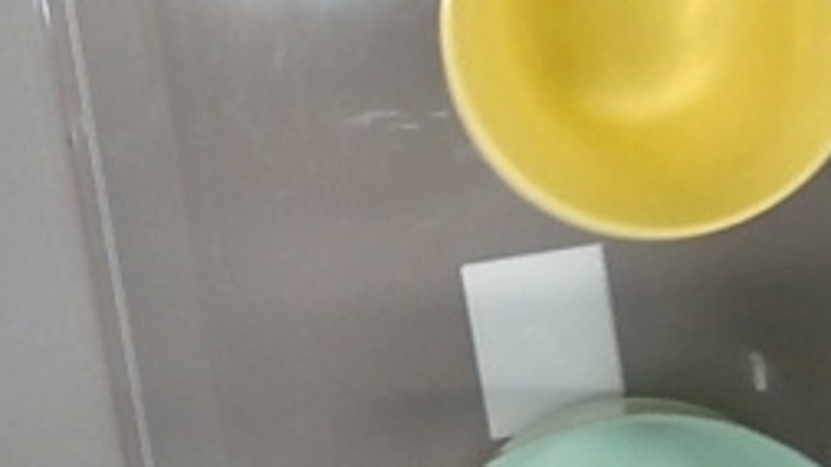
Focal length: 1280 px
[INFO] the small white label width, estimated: 3.6 cm
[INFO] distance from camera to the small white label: 32.1 cm
